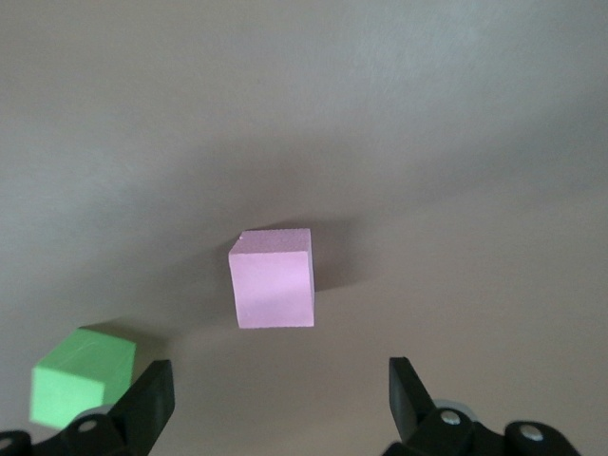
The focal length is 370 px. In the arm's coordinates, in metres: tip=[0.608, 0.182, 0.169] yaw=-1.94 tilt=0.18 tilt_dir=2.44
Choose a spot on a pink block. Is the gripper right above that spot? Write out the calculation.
Pink block: pixel (271, 260)
Going straight down, the gripper lands at: (298, 268)
Gap right in the image ≈ -0.020 m
Gap up in the image ≈ 0.005 m
Image right, in the arm's axes = (cos(yaw), sin(yaw)) = (cos(-1.94), sin(-1.94)) = (-0.361, -0.933)
Image up, in the arm's axes = (-sin(yaw), cos(yaw)) = (0.933, -0.361)
Move = gap right × image right + gap up × image up = -0.020 × (-0.361, -0.933) + 0.005 × (0.933, -0.361) = (0.012, 0.017) m
Target = tip + move = (0.608, 0.182) + (0.012, 0.017) = (0.620, 0.199) m
Length of the move = √(0.012² + 0.017²) = 0.021 m
Lined up (within 0.02 m)? 0.021 ≥ 0.02, so no
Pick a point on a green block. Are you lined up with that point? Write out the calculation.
Green block: pixel (85, 374)
Going straight down, the gripper lands at: (298, 268)
Gap right in the image ≈ -0.184 m
Gap up in the image ≈ -0.102 m
Image right, in the arm's axes = (cos(yaw), sin(yaw)) = (cos(-1.94), sin(-1.94)) = (-0.361, -0.933)
Image up, in the arm's axes = (-sin(yaw), cos(yaw)) = (0.933, -0.361)
Move = gap right × image right + gap up × image up = -0.184 × (-0.361, -0.933) + (-0.102) × (0.933, -0.361) = (-0.029, 0.208) m
Target = tip + move = (0.608, 0.182) + (-0.029, 0.208) = (0.579, 0.390) m
Length of the move = √((-0.029)² + 0.208²) = 0.210 m
Lined up (within 0.02 m)? 0.210 ≥ 0.02, so no
